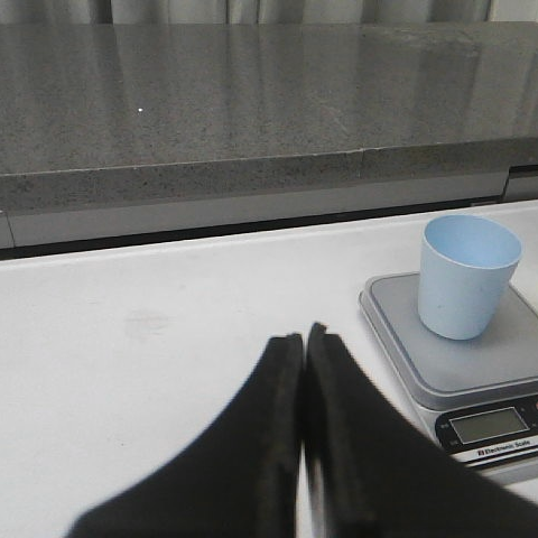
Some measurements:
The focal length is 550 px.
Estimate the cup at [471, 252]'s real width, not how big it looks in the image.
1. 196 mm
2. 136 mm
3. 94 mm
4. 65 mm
4
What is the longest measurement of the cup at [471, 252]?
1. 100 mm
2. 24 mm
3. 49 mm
1
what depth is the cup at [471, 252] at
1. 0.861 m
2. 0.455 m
2
